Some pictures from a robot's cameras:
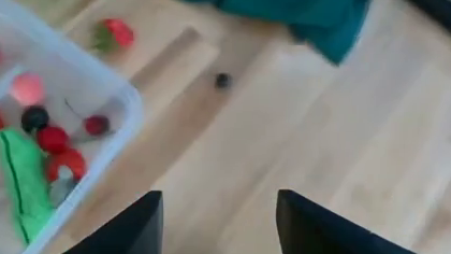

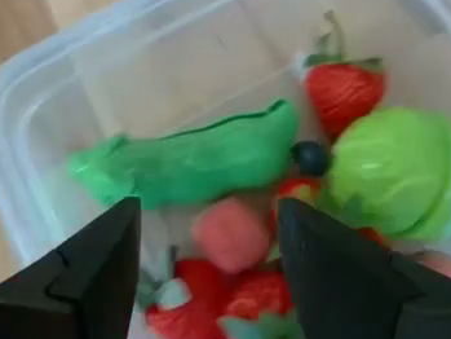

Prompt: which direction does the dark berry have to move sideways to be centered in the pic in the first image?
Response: right

